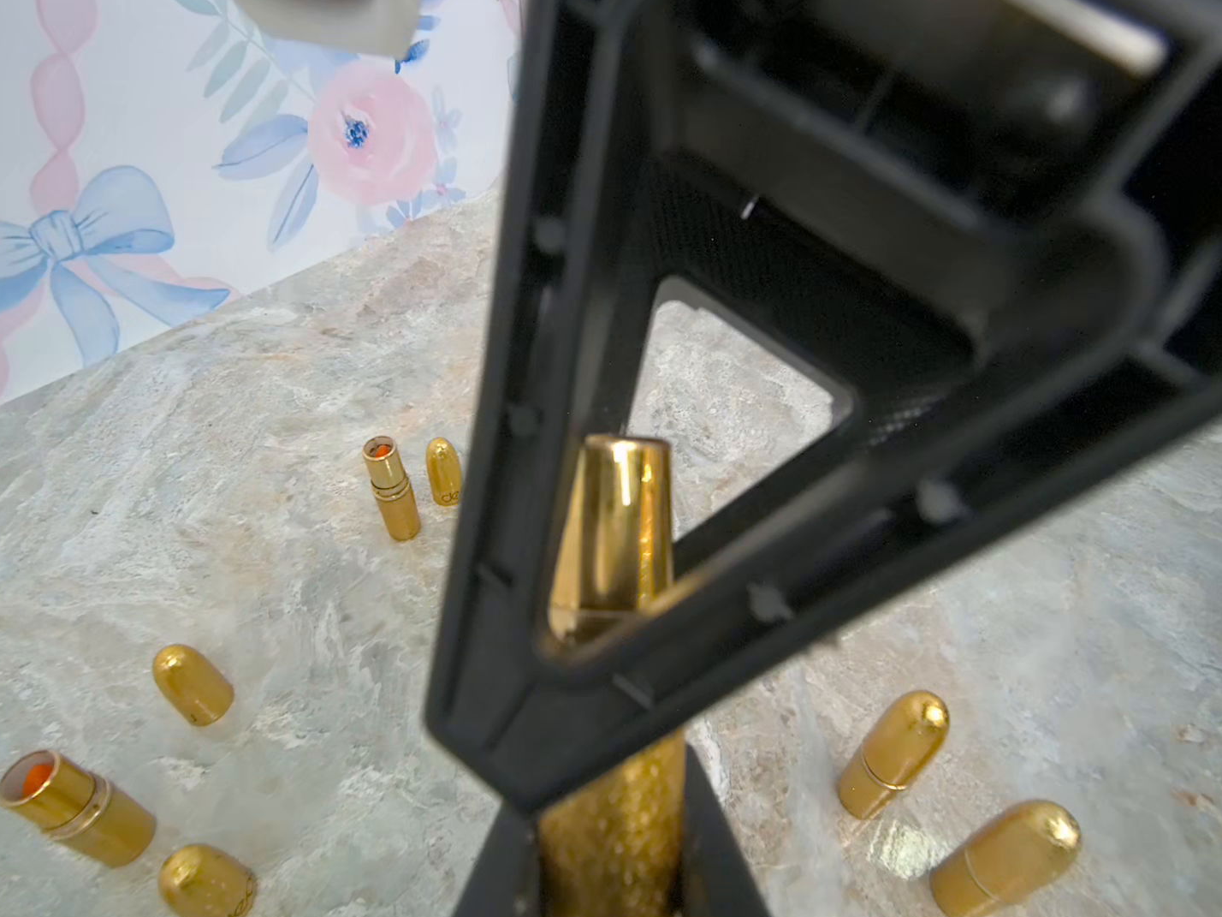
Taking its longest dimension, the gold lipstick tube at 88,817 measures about 58 millimeters.
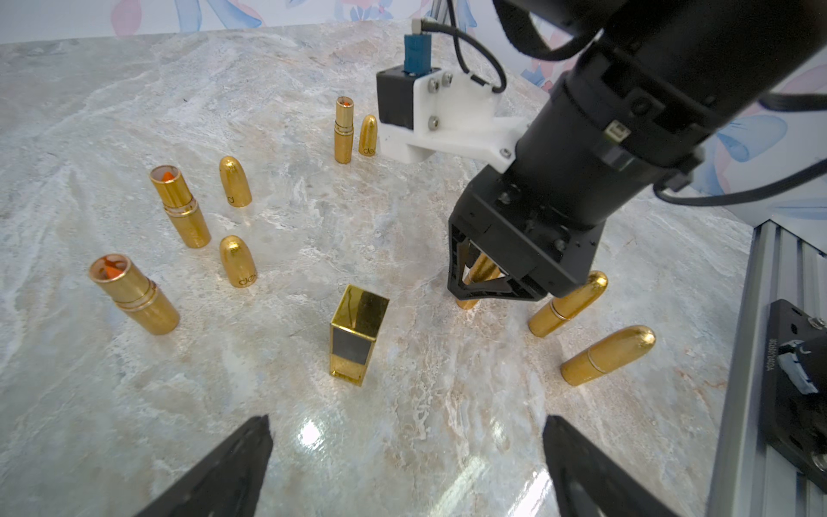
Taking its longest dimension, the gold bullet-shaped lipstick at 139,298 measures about 57 millimeters.
